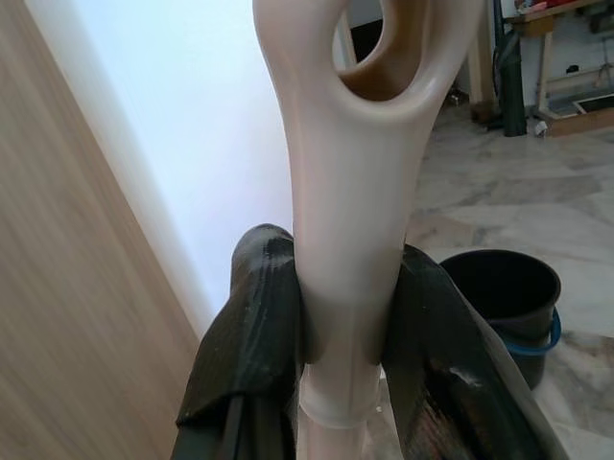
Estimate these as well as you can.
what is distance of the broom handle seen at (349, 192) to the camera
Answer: 6 centimetres
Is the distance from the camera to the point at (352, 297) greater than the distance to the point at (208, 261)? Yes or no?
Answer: no
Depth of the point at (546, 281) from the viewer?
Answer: 93 centimetres
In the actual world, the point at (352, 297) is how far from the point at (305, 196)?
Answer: 2 centimetres
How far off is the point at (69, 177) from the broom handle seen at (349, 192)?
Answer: 88 centimetres
